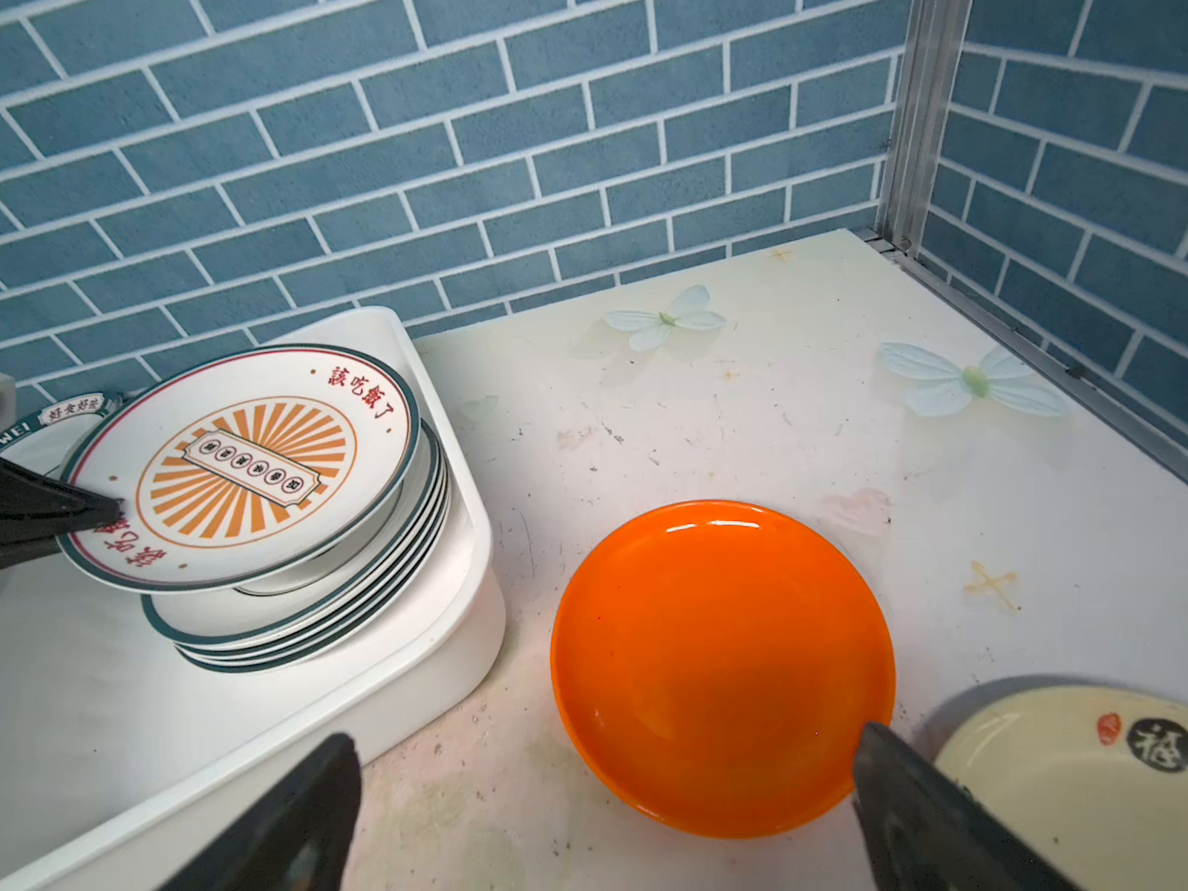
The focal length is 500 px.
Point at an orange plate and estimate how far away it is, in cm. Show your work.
Pixel: (722, 644)
Endpoints: (643, 811), (798, 523)
Span in pixels = √((798 - 643)² + (811 - 523)²) = 327 px
Actual span ≈ 14.8 cm
Depth = focal length · actual span / span in pixels = 500 · 14.8 / 327 = 22.6 cm
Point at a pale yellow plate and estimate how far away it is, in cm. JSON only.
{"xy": [1137, 790], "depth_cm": 17.9}
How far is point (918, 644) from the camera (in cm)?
23.2
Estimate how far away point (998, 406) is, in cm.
32.0
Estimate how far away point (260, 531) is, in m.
0.269
